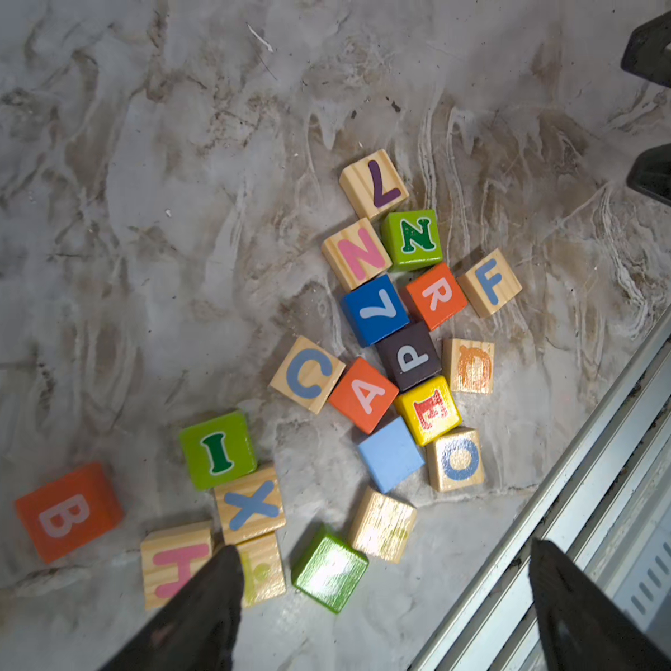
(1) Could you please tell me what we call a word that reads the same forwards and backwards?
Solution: A word that reads the same in both directions is called a palindrome.
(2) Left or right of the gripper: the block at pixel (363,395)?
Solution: left
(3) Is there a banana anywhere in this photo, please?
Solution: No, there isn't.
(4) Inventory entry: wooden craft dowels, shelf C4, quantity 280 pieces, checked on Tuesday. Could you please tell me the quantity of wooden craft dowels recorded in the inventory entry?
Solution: The recorded quantity is 280 pieces.
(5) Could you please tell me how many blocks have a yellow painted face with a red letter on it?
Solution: There is one such block.
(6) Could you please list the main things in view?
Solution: Toy blocks, a marbled surface, metal rails, dark gripper fingers
